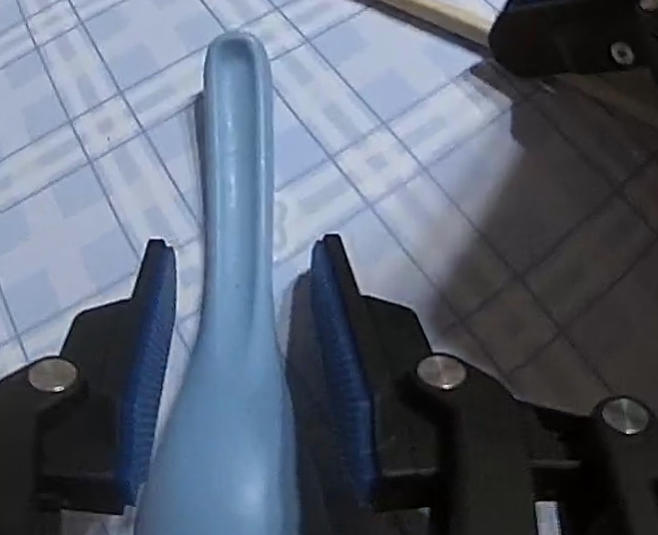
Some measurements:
Could you estimate how far the spot at pixel (293, 529) is from the camera, in cm?
~10.4 centimeters
the depth at the spot at pixel (121, 249), in cm?
~14.0 centimeters
The spot at pixel (51, 423) and the spot at pixel (153, 280): how much farther off is the second one, in cm?
~3.5 centimeters
What's the depth to the blue spoon located at (232, 368), in cm?
~11.7 centimeters
the spot at pixel (24, 276) vs the spot at pixel (343, 53), which is further away
the spot at pixel (343, 53)
How far do you reckon the blue spoon located at (232, 368) is from the spot at pixel (51, 423), in cm?
~4.6 centimeters
please estimate depth for the spot at pixel (471, 154)
Answer in cm.
~14.6 centimeters
